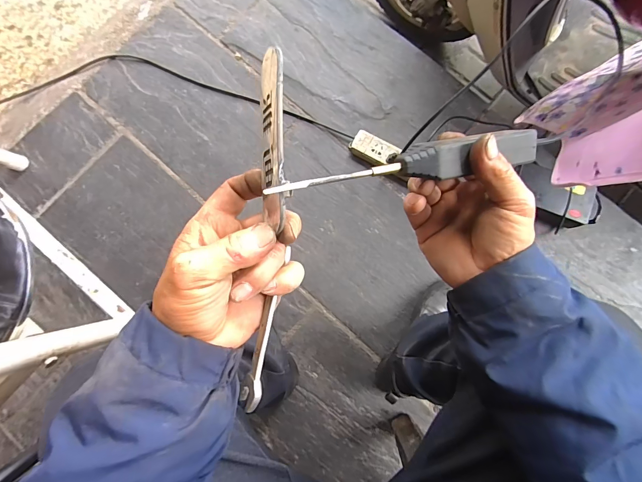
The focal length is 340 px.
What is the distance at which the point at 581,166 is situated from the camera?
1.696ft

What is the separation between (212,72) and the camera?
0.803 metres

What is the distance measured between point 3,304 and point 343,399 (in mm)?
595

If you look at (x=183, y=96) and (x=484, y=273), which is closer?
(x=484, y=273)

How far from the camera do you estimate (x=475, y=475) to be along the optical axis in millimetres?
334

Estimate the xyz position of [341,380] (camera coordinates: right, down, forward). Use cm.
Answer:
(4.8, 30.1, 74.4)

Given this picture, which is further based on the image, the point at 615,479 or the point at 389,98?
the point at 389,98

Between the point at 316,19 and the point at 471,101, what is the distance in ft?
1.418

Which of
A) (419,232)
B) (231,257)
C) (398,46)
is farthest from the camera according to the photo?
(398,46)

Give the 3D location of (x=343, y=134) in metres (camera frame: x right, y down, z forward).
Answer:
(0.055, -0.252, 0.782)

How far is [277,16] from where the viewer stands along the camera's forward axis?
0.827m

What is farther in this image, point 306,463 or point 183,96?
point 183,96

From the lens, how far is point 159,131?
816 millimetres

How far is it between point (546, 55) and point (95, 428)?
111.6 cm

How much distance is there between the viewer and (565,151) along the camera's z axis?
2.005 feet

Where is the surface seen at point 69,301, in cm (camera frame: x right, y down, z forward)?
(-55.0, 13.2, 78.4)

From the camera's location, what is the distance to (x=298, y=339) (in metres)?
0.751

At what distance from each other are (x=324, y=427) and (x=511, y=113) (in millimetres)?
1036

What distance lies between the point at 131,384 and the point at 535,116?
34.98 inches

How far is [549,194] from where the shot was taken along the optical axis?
26.87 inches

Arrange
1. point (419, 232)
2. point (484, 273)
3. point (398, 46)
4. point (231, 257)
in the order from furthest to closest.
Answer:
point (398, 46) → point (419, 232) → point (484, 273) → point (231, 257)

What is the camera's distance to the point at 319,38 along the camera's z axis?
0.807m

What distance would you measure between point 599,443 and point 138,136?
94.2cm
